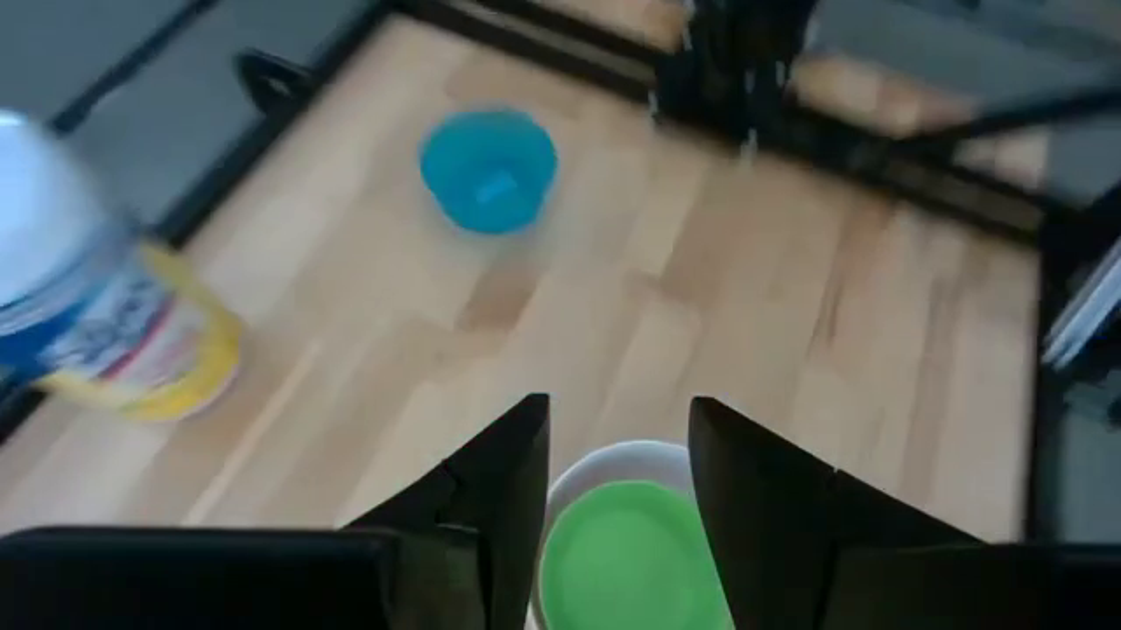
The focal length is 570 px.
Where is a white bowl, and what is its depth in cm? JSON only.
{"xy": [643, 461], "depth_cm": 37.0}
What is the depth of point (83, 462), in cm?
40.2
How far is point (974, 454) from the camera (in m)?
0.461
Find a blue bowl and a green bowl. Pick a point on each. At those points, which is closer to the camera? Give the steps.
Blue bowl: at (487, 154), depth ≈ 53.1 cm
Green bowl: at (627, 569), depth ≈ 37.2 cm
Depths: 37.2 < 53.1
Answer: green bowl
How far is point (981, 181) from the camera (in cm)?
56.2
